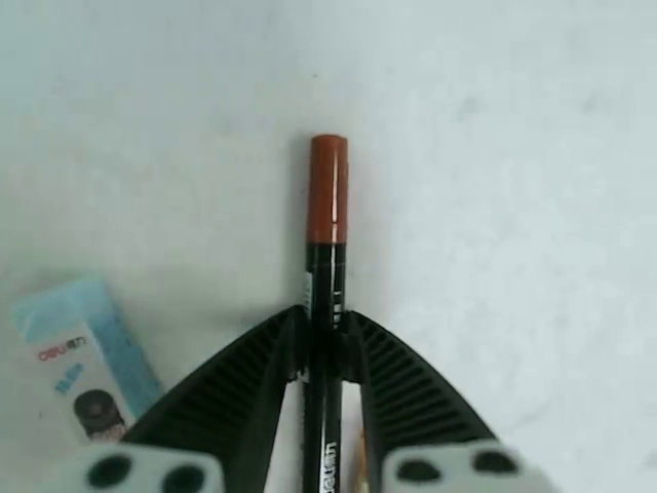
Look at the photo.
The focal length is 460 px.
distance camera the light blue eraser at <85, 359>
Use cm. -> 11.6 cm
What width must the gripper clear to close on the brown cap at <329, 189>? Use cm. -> 1.0 cm
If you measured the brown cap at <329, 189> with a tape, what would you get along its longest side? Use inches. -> 1.2 in
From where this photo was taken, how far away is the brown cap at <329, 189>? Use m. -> 0.125 m
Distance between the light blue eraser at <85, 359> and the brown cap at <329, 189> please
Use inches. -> 3.0 in
